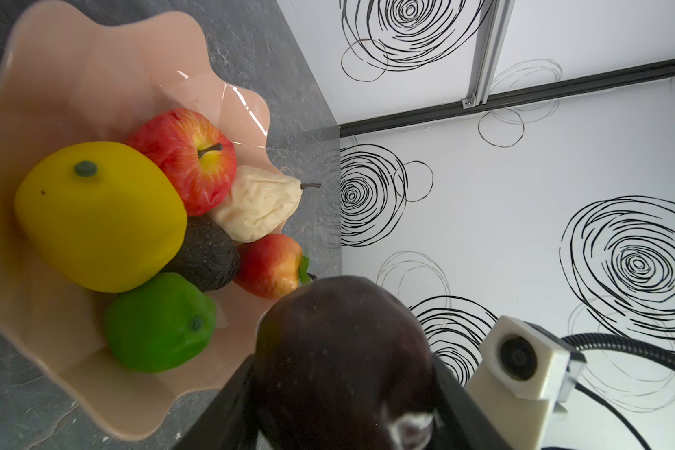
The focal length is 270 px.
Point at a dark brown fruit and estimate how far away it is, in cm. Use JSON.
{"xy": [344, 371], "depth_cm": 7.0}
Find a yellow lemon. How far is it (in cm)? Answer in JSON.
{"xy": [100, 211], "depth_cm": 11.1}
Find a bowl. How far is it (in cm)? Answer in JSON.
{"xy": [86, 79], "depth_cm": 15.3}
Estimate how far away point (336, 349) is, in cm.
7.4
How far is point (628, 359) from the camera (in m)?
0.57
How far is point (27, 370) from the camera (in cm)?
14.5
